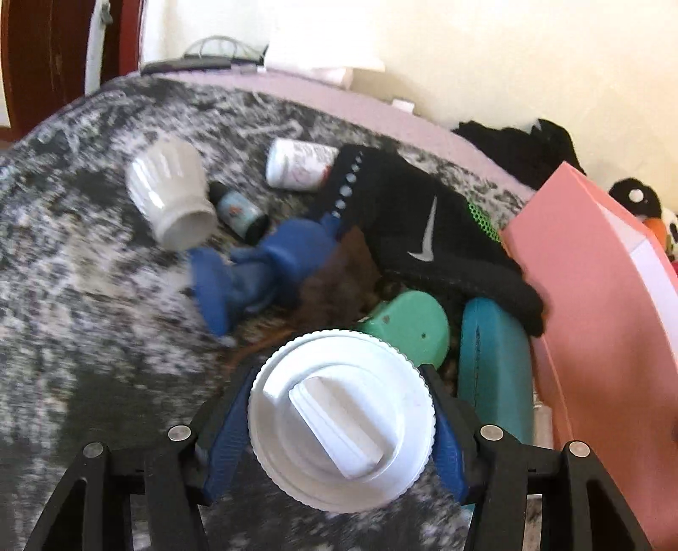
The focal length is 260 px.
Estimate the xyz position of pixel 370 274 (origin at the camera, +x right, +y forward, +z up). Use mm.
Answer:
(20, 181, 6)

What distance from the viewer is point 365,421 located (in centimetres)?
9.2

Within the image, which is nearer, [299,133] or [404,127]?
[299,133]

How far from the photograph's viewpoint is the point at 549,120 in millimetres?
451

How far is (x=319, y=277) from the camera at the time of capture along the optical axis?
155 mm

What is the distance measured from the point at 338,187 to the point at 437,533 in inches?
10.25

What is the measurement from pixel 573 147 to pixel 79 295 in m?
0.794

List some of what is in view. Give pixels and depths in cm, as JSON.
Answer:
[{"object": "white ribbed-rim lid", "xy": [339, 419], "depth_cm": 8.8}]

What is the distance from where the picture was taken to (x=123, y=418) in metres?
0.119

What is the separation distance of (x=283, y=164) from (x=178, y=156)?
0.292 feet

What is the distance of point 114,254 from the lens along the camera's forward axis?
0.552 ft

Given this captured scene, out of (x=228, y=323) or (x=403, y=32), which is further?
(x=403, y=32)

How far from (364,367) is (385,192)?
0.544ft

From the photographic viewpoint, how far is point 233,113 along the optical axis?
0.308m

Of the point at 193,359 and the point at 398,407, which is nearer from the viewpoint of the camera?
the point at 398,407

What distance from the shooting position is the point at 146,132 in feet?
0.830

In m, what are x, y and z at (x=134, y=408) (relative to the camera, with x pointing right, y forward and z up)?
(-0.109, 0.125, -0.067)

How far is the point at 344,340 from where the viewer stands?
0.324ft
